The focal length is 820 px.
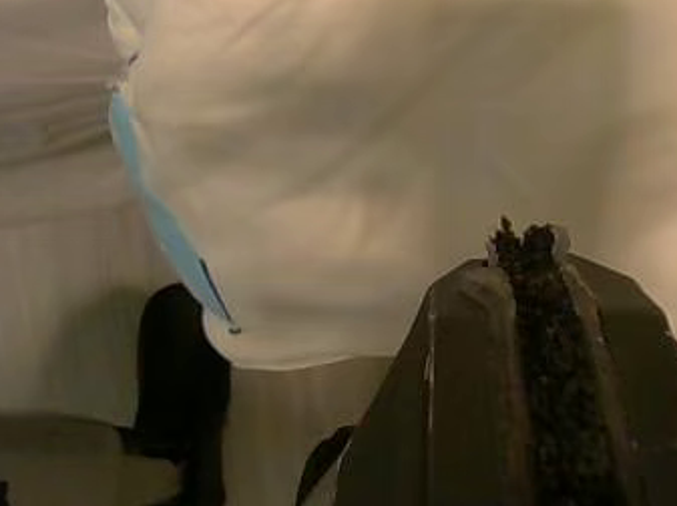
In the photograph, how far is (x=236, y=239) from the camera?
0.17m

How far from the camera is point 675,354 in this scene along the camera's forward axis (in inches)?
2.82

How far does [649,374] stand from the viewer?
0.07m

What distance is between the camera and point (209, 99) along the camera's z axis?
14.6 centimetres

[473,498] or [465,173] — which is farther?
[465,173]

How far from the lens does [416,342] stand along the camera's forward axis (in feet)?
0.26

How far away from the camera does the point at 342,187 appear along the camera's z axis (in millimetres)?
151

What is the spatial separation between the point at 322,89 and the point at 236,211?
32 millimetres

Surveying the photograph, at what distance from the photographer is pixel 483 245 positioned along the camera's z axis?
156 millimetres

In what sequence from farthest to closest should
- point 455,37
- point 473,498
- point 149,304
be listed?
1. point 149,304
2. point 455,37
3. point 473,498

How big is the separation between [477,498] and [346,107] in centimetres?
9.2

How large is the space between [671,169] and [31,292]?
0.62m

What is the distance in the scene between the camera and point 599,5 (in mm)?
130

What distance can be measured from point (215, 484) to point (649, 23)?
615mm

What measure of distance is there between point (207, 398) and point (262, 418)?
0.05 metres

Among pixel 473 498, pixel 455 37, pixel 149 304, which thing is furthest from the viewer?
pixel 149 304

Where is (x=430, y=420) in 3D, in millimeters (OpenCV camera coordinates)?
(8, 14, 69)

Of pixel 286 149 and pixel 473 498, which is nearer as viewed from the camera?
pixel 473 498

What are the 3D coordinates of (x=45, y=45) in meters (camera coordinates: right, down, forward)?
(-0.074, -0.053, 0.214)

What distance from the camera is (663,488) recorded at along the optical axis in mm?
60

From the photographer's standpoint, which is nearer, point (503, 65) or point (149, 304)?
point (503, 65)

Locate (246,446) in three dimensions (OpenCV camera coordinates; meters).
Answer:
(-0.074, 0.158, 0.686)

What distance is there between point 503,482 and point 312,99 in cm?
9.3
